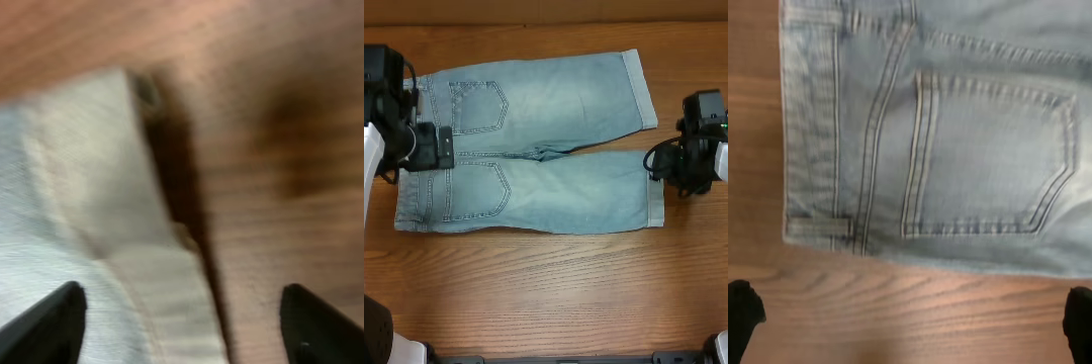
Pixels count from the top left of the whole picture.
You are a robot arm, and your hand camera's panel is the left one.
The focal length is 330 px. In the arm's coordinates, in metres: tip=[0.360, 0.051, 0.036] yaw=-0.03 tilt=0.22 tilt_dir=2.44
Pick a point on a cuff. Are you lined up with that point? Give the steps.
Cuff: at (94, 173)
Going straight down, the gripper lands at: (200, 233)
Error right in the picture ≈ -0.046 m
Error up in the picture ≈ 0.023 m
Picture right, in the arm's axes = (cos(yaw), sin(yaw)) = (cos(-0.03), sin(-0.03)) = (1.000, -0.030)
Picture up, in the arm's axes = (-sin(yaw), cos(yaw)) = (0.030, 1.000)
Move = error right * picture right + error up * picture up = -0.046 * (1.000, -0.030) + 0.023 * (0.030, 1.000) = (-0.045, 0.024) m
Target = tip + move = (0.360, 0.051) + (-0.045, 0.024) = (0.315, 0.075) m
Distance to move = sqrt((-0.045)^2 + 0.024^2) = 0.051 m
Lined up (within 0.02 m)? 0.051 >= 0.02, so no
